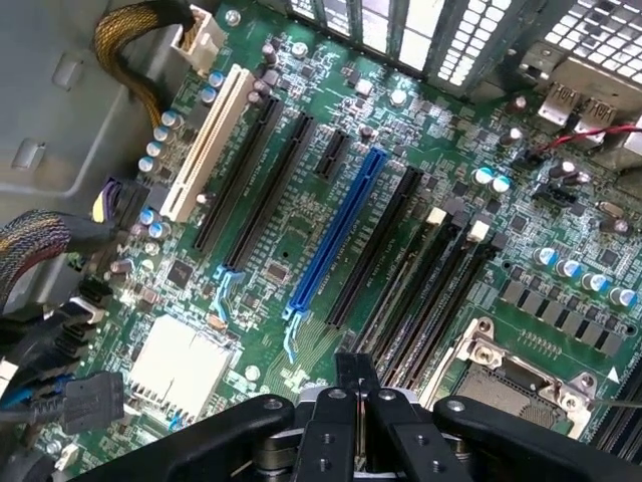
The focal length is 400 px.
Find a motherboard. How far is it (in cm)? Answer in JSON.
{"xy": [339, 206], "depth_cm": 20.7}
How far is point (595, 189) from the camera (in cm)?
19.2
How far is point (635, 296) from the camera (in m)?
0.183
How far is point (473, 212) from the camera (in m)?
0.199
